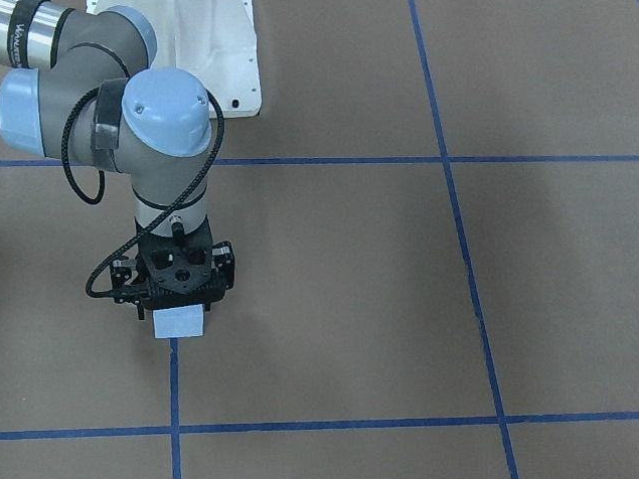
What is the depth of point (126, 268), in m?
0.782
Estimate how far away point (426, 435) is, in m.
0.846
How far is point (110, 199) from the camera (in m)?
0.967
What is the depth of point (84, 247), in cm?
93.2
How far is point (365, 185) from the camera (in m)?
1.002
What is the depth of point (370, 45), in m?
1.118
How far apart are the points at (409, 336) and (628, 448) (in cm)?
29.4
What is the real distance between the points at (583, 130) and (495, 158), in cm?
16.3
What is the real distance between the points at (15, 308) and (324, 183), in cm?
46.3
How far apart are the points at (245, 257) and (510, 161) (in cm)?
43.3
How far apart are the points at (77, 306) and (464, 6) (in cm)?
82.1
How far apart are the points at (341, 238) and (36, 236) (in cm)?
41.5
